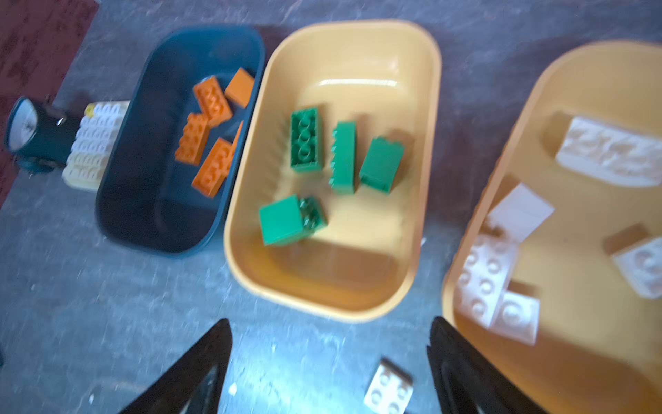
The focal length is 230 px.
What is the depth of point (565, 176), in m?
0.209
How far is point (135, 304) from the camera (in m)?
0.292
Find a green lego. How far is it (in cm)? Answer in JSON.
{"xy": [378, 171], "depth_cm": 21.8}
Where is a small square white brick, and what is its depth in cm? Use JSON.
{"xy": [387, 398], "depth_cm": 20.0}
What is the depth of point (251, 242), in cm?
22.7
